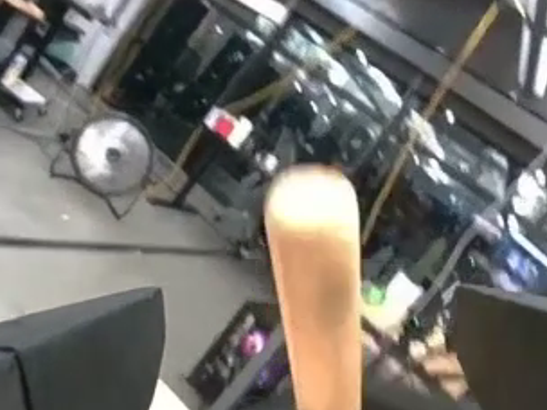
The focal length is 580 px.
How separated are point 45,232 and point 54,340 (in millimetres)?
3156

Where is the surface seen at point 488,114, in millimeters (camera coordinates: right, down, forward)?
(1654, -699, 4535)

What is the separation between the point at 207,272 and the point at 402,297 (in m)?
1.89

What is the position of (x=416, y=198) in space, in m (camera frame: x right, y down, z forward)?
(1.101, -0.047, 4.536)

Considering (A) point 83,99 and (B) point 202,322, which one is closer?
(B) point 202,322

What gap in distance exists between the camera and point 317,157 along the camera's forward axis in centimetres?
473.3

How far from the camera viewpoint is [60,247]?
296.9 centimetres

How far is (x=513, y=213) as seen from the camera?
4378mm

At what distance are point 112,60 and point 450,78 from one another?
2885 mm

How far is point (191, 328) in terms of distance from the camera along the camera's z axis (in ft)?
10.31

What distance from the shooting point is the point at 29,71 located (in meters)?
4.53

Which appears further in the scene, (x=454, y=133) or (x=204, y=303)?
(x=454, y=133)

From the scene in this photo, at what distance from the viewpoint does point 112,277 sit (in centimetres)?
304.7

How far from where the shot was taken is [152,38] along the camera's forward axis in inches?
203.59

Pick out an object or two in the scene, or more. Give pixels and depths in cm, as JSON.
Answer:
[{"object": "blurred wooden handle", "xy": [317, 315], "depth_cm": 12.0}]

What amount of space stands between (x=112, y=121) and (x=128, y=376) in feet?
12.63

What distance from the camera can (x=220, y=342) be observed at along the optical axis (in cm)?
255.0
